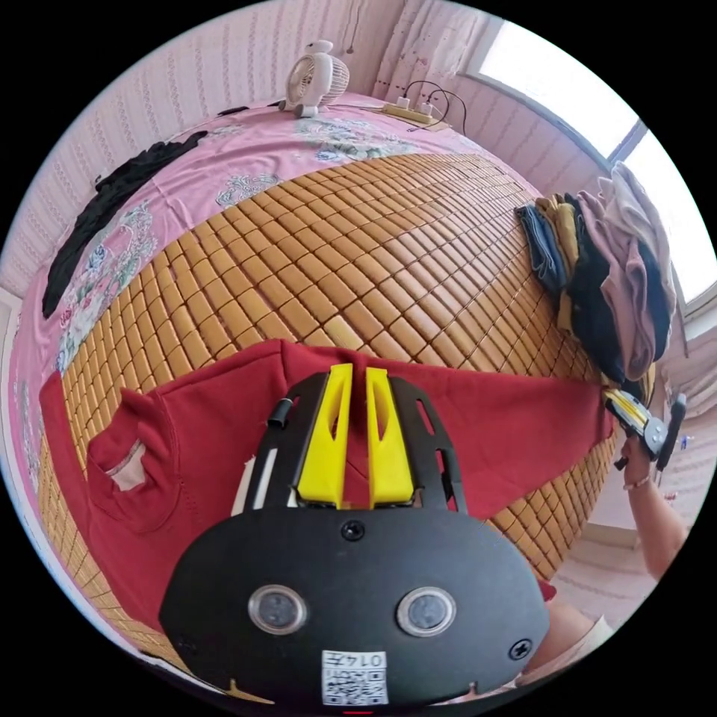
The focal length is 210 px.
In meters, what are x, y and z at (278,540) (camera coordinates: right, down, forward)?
(-0.022, 0.046, 0.041)

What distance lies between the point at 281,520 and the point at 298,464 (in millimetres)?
23

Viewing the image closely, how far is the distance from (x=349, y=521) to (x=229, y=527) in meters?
0.035

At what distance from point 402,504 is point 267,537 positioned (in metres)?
0.043

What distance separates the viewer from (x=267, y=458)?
2.72 inches

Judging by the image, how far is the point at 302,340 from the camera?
157mm

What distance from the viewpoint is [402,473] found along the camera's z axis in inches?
2.61

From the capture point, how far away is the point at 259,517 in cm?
4.6

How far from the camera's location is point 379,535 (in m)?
0.044

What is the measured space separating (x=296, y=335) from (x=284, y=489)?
0.120 metres

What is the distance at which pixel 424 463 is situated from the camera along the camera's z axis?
6.9 centimetres

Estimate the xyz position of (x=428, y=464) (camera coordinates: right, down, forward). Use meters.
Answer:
(0.024, 0.036, 0.068)

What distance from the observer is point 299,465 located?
0.067 meters

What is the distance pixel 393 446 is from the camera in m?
0.076

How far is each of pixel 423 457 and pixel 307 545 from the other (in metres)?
0.049

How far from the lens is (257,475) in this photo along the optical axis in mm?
63

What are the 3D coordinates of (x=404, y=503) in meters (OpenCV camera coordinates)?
(0.014, 0.045, 0.060)
